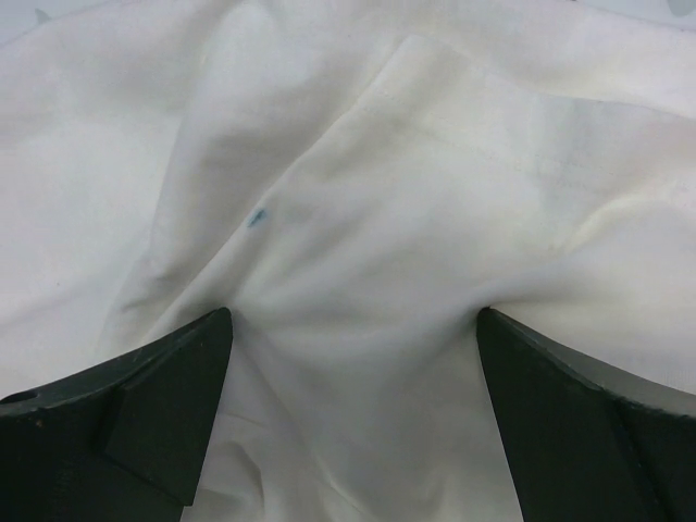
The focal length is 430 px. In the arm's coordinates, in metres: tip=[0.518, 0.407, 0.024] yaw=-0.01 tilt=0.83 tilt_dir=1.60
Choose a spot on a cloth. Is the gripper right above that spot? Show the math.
Cloth: pixel (351, 173)
Where the gripper would land: (352, 319)
Offset right in the image ≈ 0.000 m
Offset up in the image ≈ 0.050 m
Image right, in the arm's axes = (cos(yaw), sin(yaw)) = (cos(-0.01), sin(-0.01)) = (1.000, -0.010)
Image up, in the arm's axes = (-sin(yaw), cos(yaw)) = (0.010, 1.000)
Move = offset right * image right + offset up * image up = 0.000 * (1.000, -0.010) + 0.050 * (0.010, 1.000) = (0.001, 0.050) m
New position = tip + move = (0.518, 0.407) + (0.001, 0.050) = (0.519, 0.457) m
Length of the move = sqrt(0.001^2 + 0.050^2) = 0.050 m
Lined up (within 0.02 m)? 0.050 >= 0.02, so no
